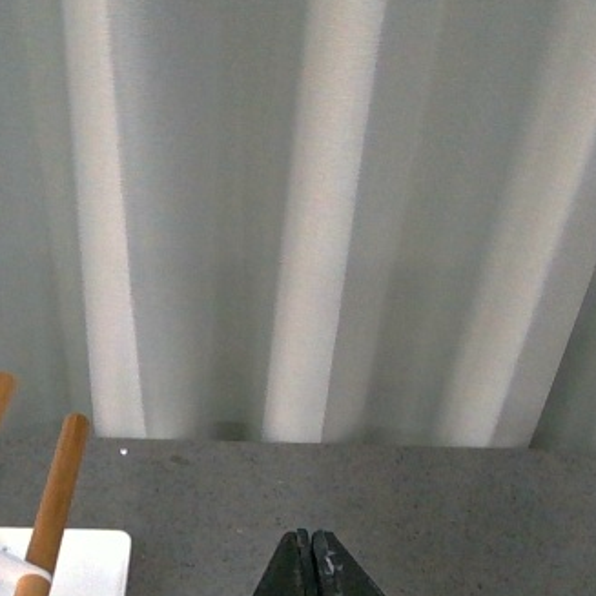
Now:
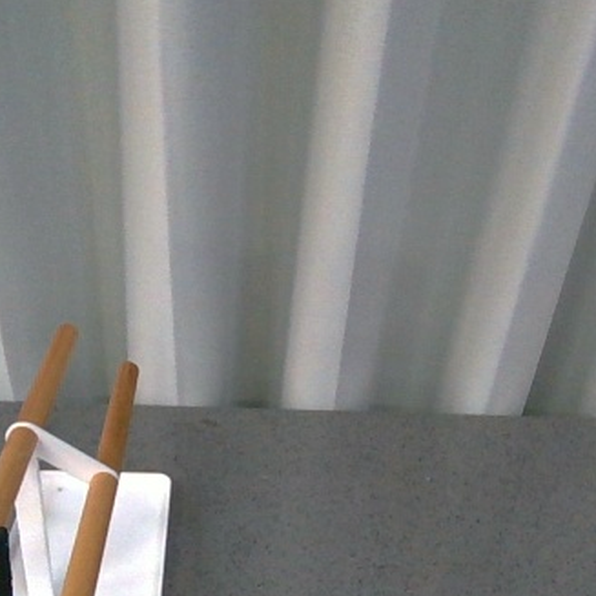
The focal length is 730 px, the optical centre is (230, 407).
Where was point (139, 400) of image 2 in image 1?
[101, 433]
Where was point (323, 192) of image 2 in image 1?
[307, 205]
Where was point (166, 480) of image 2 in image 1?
[126, 538]
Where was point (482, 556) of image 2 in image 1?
out of view
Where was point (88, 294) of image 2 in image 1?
[44, 313]
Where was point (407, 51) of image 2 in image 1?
[406, 42]
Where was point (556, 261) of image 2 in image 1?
[575, 283]
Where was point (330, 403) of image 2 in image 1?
[317, 435]
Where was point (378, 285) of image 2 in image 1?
[370, 308]
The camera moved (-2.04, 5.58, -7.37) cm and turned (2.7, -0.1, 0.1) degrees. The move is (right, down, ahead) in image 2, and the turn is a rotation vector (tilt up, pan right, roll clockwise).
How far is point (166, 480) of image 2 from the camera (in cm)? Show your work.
Same point in image 1: (126, 538)
Lens distortion: small
Without the rotation = (126, 538) rotated by (-2.7, 0.1, -0.1) degrees = (127, 574)
Shift in y = 574 − 480 = 94 px
Pixels from centre = 574 − 407 = 167 px
Depth = (focal length × move down − pixels from centre × move ahead) ÷ shift = (730 × 5.58 − 167 × (-7.37)) ÷ 94 = (4073.4 − (-1230.79)) ÷ 94 = 5304.19 ÷ 94 = 56.4 cm
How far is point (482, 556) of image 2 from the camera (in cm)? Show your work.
Same point in image 1: out of view, so can't triangulate
Depth by eye ≈ 51.5 cm
